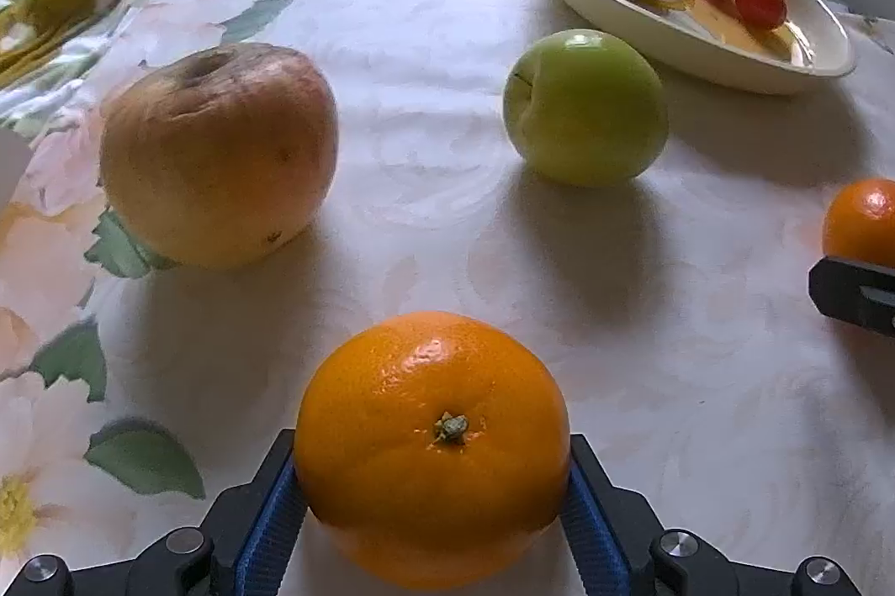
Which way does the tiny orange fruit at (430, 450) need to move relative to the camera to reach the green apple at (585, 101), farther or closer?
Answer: farther
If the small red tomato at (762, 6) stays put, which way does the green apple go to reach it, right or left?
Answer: right
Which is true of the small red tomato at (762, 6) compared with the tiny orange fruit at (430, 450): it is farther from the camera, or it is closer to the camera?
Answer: farther
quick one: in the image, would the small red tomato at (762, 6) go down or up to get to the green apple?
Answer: down
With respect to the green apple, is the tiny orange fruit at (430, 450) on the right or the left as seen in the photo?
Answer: left
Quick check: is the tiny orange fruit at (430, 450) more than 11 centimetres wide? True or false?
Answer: false
